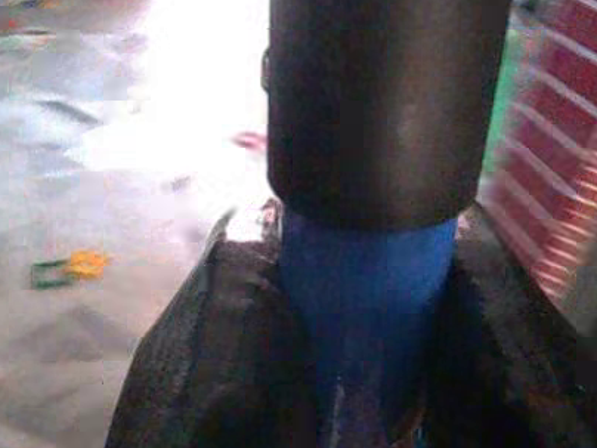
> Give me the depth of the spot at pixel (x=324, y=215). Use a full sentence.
In this image, the depth of the spot at pixel (x=324, y=215) is roughly 6.5cm.
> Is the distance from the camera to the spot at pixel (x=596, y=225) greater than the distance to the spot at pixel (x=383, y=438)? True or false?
true
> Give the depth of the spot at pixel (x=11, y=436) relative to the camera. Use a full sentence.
Measured from the camera, the spot at pixel (x=11, y=436) is 91.3cm away.
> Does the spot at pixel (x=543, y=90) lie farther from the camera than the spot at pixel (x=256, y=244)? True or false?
true
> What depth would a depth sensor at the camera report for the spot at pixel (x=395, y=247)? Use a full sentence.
The depth at the spot at pixel (x=395, y=247) is 6.6cm.
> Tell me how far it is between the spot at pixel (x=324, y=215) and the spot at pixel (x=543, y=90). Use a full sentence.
The distance of the spot at pixel (x=324, y=215) from the spot at pixel (x=543, y=90) is about 77.3cm.
